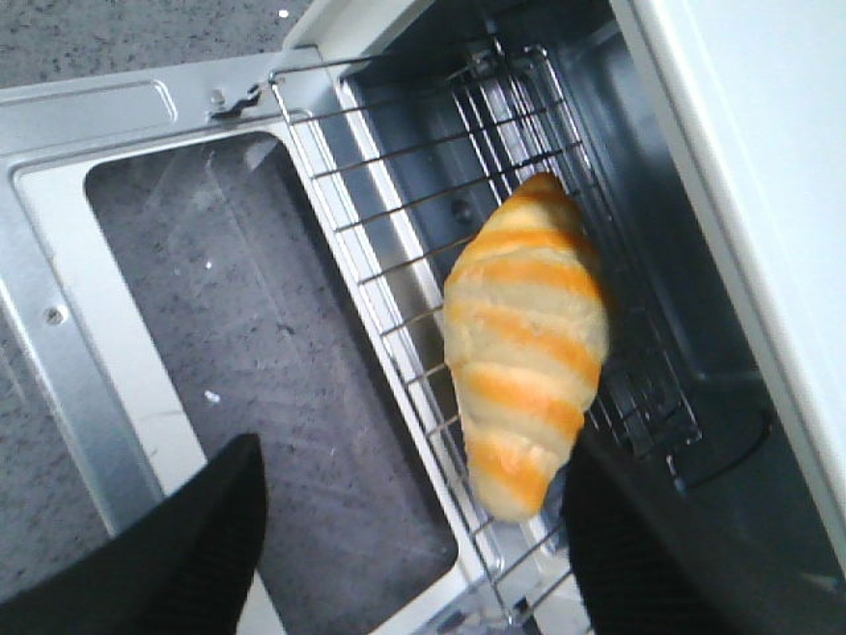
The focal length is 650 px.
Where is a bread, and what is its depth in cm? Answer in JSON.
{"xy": [524, 304], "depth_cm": 26.1}
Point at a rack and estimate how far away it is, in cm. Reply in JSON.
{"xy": [512, 111], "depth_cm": 38.7}
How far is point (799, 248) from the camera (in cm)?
21.1
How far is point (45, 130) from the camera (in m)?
0.238
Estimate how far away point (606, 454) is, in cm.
10.2
